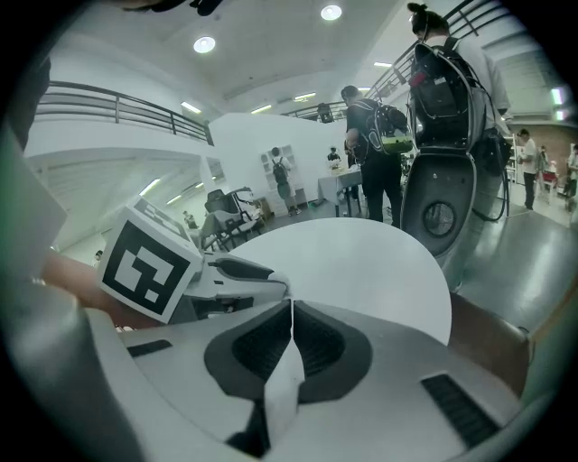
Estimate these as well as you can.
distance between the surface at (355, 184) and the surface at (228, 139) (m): 4.52
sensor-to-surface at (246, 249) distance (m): 0.43
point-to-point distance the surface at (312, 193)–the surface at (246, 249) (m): 4.29
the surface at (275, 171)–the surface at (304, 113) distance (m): 4.56
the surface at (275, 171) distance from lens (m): 3.10
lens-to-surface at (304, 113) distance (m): 5.04
